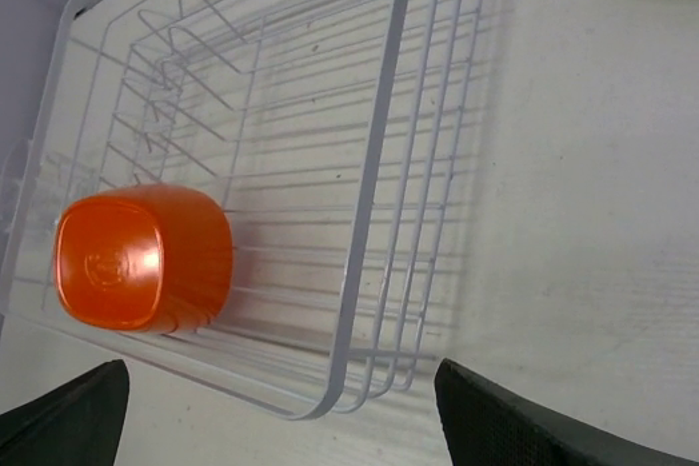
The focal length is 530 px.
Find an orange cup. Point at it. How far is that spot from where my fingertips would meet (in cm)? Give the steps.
Where the fingertips would meet: pixel (277, 358), depth ~ 14.9 cm
Orange cup: pixel (143, 253), depth ~ 31.9 cm
Forward = object depth - fingertip depth = 31.9 - 14.9 = 17.0 cm
Right of the fingertips ~ -8.3 cm
Down from the fingertips ~ -4.4 cm
Total distance = sqrt(forward**2 + right**2 + down**2) = sqrt(17.0**2 + (-8.3)**2 + (-4.4)**2) = 19.4 cm
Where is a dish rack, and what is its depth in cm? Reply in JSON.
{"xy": [308, 106], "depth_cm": 40.6}
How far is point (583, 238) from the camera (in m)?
0.255
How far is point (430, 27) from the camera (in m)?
0.338
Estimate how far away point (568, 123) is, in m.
0.269
